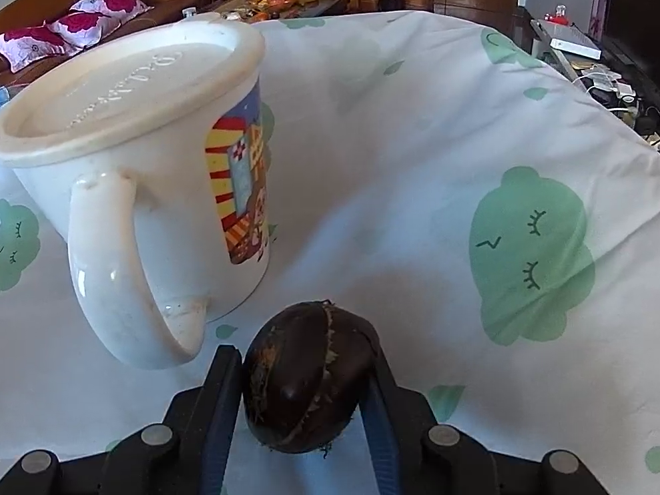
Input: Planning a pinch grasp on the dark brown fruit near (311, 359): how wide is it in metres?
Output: 0.032 m.
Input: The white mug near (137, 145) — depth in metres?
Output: 0.092 m.
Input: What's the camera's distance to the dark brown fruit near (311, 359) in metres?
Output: 0.096 m.
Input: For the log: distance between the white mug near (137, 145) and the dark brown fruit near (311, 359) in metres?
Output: 0.067 m.
